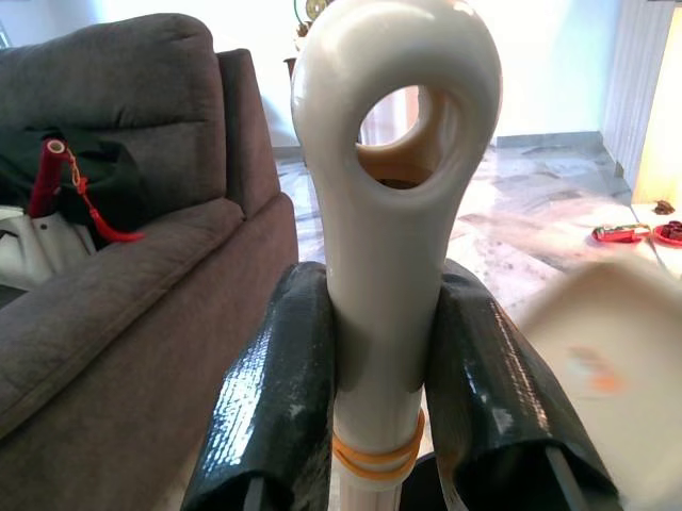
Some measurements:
Question: Report the point-to-point distance between the spot at pixel (252, 192) and the brush handle @ (395, 214).
Options: 0.668 metres | 0.432 metres | 1.033 metres
Answer: 1.033 metres

Question: Check the photo: how much farther is the spot at pixel (51, 178) than the brush handle @ (395, 214)?
Options: 0.702 metres | 2.758 metres | 1.392 metres
Answer: 0.702 metres

Question: The spot at pixel (556, 394) — depth?
Options: 0.099 metres | 0.061 metres | 0.260 metres | 0.160 metres
Answer: 0.061 metres

Question: Compute the depth of the spot at pixel (125, 27) in camera coordinates.
Options: 1.594 metres | 0.891 metres | 2.852 metres | 0.498 metres
Answer: 0.891 metres

Question: Estimate depth: the spot at pixel (252, 192).
Options: 2.926 metres | 1.761 metres | 1.059 metres
Answer: 1.059 metres

Question: Depth reading at the spot at pixel (222, 132)?
Options: 0.970 metres | 0.201 metres | 0.340 metres | 0.574 metres
Answer: 0.970 metres

